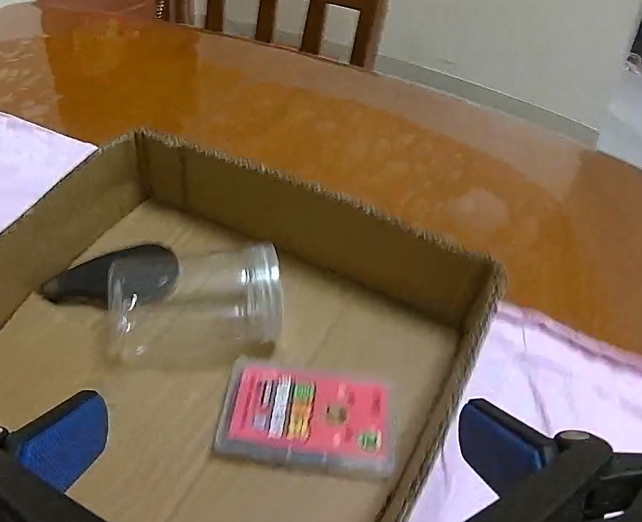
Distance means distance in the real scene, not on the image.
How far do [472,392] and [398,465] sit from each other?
7.5 centimetres

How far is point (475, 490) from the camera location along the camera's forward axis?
26.5cm

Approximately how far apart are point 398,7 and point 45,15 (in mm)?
1562

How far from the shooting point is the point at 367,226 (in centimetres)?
31.0

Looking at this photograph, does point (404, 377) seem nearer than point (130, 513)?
No

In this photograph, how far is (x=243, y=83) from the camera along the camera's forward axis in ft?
1.707

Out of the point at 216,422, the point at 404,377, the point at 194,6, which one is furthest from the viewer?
the point at 194,6

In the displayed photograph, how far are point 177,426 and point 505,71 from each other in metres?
1.992

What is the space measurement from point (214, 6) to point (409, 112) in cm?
46.6

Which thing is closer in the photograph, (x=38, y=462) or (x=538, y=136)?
(x=38, y=462)

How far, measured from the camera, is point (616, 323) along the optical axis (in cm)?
35.7

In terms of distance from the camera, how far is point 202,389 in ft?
0.919

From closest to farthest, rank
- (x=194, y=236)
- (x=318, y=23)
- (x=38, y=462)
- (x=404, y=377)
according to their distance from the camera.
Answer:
1. (x=38, y=462)
2. (x=404, y=377)
3. (x=194, y=236)
4. (x=318, y=23)

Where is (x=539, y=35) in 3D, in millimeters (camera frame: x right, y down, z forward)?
(801, -814, 1751)

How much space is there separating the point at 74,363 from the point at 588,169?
1.557ft

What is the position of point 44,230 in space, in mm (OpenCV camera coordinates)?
(-164, -19, 295)

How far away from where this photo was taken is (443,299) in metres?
0.317

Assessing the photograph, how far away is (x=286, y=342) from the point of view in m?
0.309

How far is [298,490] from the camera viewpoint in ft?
0.803

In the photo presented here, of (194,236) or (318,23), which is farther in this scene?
(318,23)

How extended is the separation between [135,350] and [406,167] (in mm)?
271

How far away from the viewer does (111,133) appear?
1.473 ft

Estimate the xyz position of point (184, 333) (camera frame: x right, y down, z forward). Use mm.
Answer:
(-76, 41, 298)
